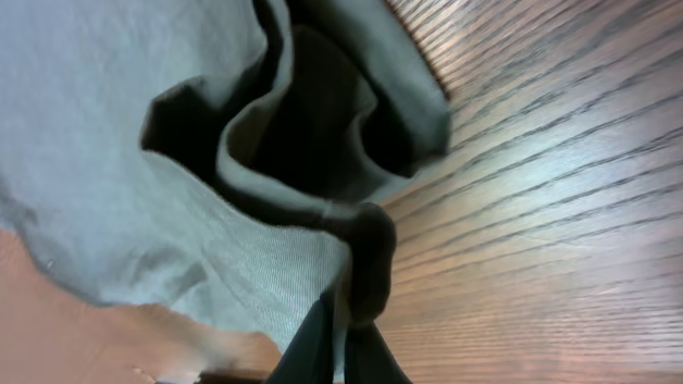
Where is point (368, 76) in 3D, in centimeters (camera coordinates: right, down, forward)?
(0.9, -4.0, 12.3)

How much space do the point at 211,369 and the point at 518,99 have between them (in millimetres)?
566

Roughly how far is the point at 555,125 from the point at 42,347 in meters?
1.06

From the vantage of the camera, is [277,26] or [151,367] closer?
[277,26]

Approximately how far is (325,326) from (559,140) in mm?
97

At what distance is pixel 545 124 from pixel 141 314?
0.54 metres

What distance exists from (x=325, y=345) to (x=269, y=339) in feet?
1.00

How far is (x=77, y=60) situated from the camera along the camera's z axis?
177mm

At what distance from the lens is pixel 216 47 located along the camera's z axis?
136mm

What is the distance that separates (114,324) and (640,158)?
74.9 centimetres

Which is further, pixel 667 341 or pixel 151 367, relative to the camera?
pixel 151 367

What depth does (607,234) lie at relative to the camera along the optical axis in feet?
0.43

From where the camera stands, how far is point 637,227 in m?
0.12

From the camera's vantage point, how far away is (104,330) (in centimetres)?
69.7

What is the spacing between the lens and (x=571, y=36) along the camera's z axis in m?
0.10

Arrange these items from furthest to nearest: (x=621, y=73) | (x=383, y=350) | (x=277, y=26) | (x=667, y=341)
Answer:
(x=667, y=341)
(x=277, y=26)
(x=621, y=73)
(x=383, y=350)

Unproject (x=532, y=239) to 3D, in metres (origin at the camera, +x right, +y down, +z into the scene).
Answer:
(0.078, 0.020, 0.145)

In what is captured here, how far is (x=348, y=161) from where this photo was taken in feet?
0.45

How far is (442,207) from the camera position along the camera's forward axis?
154 mm

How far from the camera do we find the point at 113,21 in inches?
6.00

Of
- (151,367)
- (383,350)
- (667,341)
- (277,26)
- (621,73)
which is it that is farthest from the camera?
(151,367)

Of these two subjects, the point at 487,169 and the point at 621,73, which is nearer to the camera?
the point at 621,73

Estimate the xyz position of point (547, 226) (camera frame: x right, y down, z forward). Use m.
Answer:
(0.081, 0.014, 0.139)
